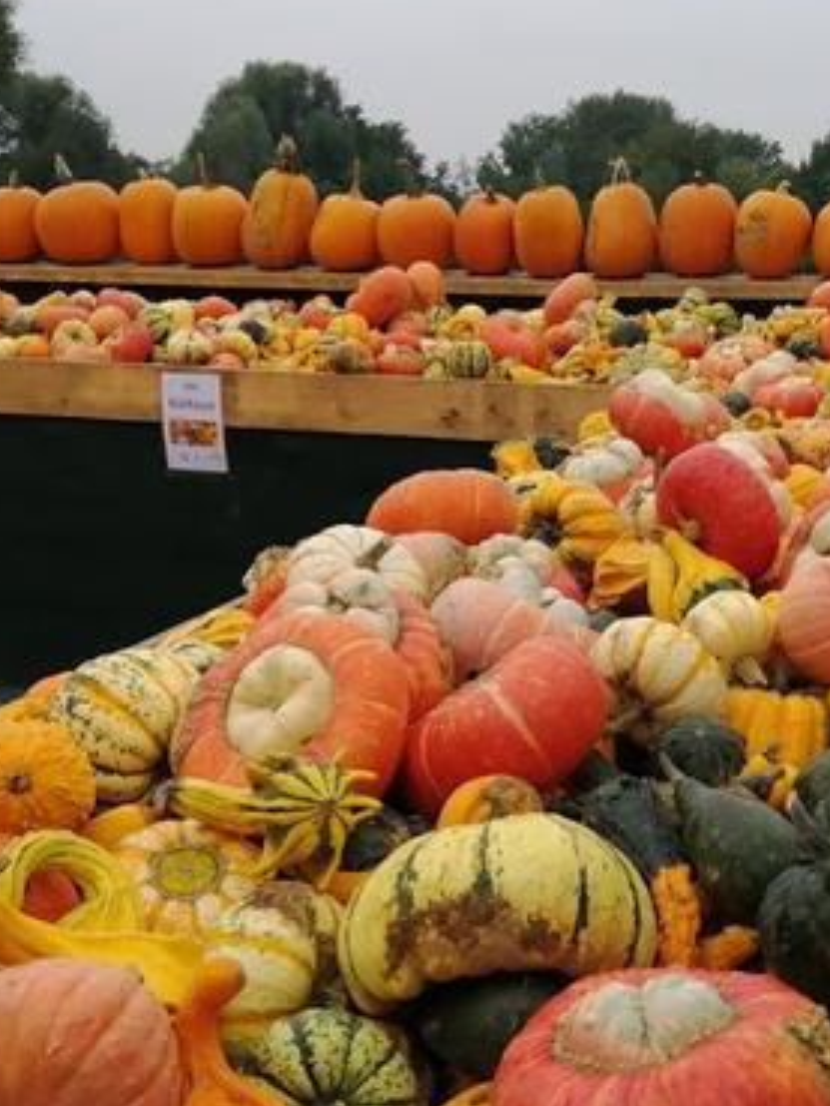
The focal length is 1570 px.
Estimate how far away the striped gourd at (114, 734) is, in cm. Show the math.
Edge pixels: (124, 649), (124, 801)
Physical size ≈ 22.6 cm
Size in the image = 801 - 649 = 152 px
Distance = focal length · physical size / size in the image = 1570 · 22.6 / 152 = 233.4 cm
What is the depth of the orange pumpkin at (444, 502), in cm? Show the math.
Edge pixels: (366, 513), (522, 513)
Physical size ≈ 32.6 cm
Size in the image = 522 - 366 = 156 px
Distance = focal length · physical size / size in the image = 1570 · 32.6 / 156 = 328.1 cm
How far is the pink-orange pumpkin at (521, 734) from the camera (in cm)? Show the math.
Edge pixels: (410, 800), (600, 669)
Physical size ≈ 31.8 cm
Size in the image = √((600 - 410)² + (800 - 669)²) = 231 px
Distance = focal length · physical size / size in the image = 1570 · 31.8 / 231 = 216.1 cm
